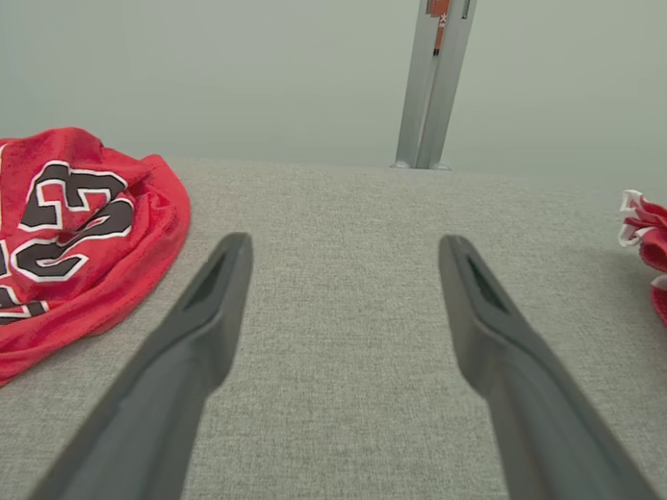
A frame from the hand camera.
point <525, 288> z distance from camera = 0.295m
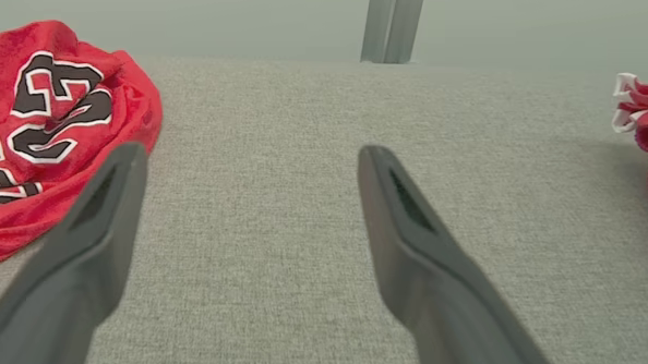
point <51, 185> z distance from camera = 0.262m
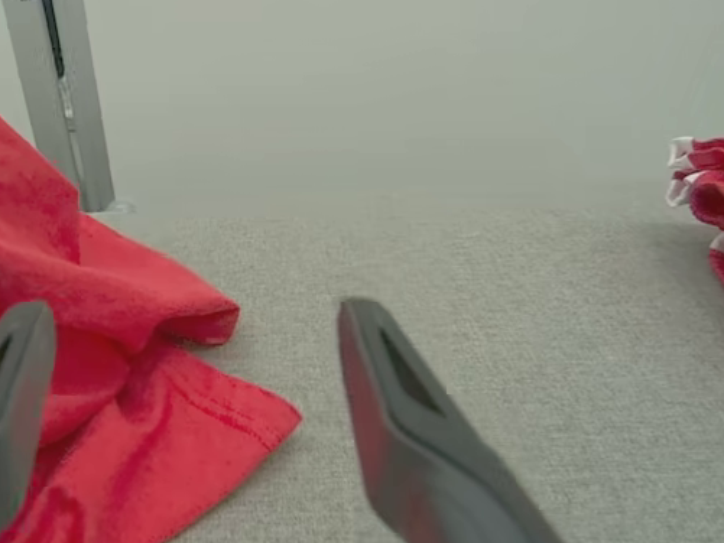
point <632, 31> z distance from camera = 0.758m
